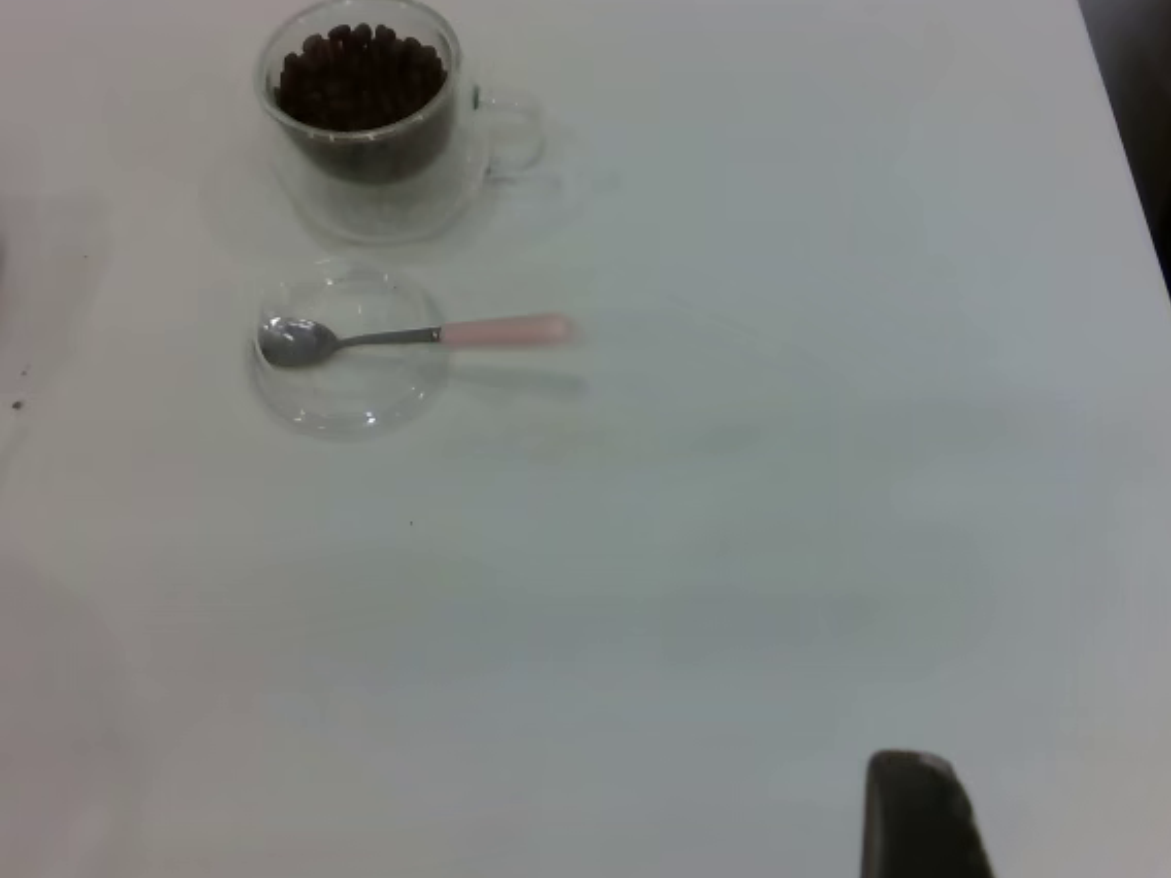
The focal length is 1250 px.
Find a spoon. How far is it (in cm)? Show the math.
Pixel: (291, 343)
Edges: (258, 342), (567, 339)
Apparent span = √((567 − 258)² + (342 − 339)²) = 309 px
True span ≈ 13.6 cm
Depth = focal length × true span ÷ apparent span = 1250 × 13.6 ÷ 309 = 55.0 cm
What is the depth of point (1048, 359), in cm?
55.7
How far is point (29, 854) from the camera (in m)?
0.45
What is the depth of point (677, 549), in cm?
51.2
